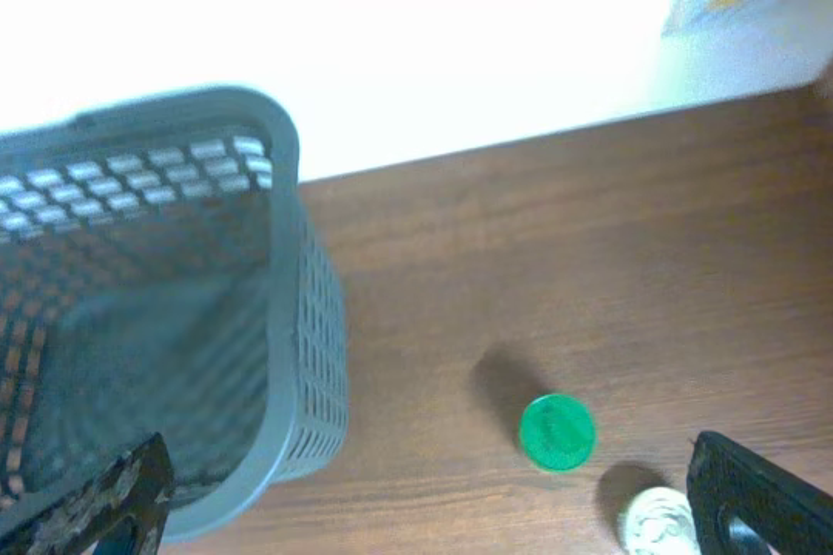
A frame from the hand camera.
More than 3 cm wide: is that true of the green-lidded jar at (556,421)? yep
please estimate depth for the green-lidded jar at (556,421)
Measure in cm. The depth is 43.8 cm.
